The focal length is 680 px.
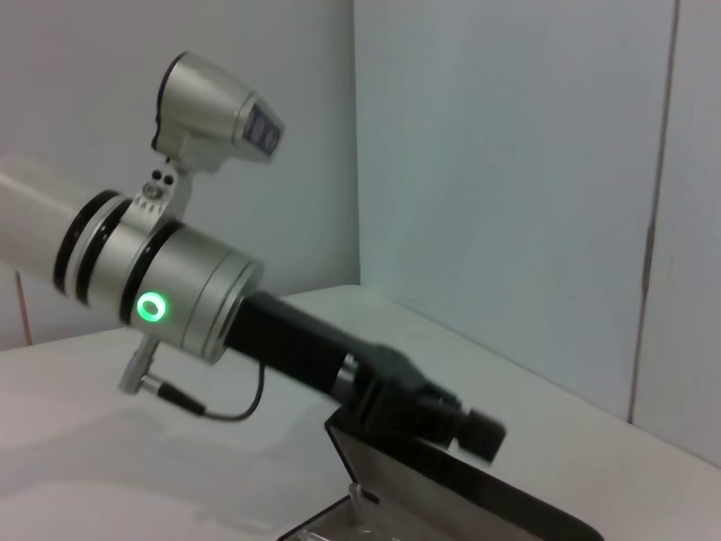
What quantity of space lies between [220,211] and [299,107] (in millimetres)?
149

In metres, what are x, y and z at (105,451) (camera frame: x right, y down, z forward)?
(-0.193, 0.131, 0.506)

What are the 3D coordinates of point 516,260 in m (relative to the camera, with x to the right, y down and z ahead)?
(0.140, -0.011, 0.644)

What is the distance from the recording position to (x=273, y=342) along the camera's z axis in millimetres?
331

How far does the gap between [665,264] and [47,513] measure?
0.464 metres

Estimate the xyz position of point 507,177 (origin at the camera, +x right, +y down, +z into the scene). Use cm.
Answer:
(12.9, -8.8, 63.0)

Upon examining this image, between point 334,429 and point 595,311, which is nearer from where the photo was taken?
point 334,429

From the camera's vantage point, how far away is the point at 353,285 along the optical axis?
0.871 metres

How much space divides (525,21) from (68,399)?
0.502 m

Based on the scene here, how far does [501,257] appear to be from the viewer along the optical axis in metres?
0.660

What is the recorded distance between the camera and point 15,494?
17.96 inches

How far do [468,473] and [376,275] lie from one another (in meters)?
0.511

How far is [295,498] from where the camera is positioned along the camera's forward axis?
44.4cm

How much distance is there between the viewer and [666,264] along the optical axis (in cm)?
52.0

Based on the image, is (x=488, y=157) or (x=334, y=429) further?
(x=488, y=157)

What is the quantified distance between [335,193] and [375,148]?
3.15 inches

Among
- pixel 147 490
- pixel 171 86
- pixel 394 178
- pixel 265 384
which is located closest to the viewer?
pixel 171 86

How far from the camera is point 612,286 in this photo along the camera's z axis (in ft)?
1.845

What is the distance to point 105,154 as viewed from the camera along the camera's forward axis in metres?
0.687

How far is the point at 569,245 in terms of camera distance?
58.9 centimetres

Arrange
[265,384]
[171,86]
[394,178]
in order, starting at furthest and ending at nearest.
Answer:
[394,178]
[265,384]
[171,86]

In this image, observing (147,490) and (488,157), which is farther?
(488,157)

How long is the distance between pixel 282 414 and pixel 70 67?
387mm
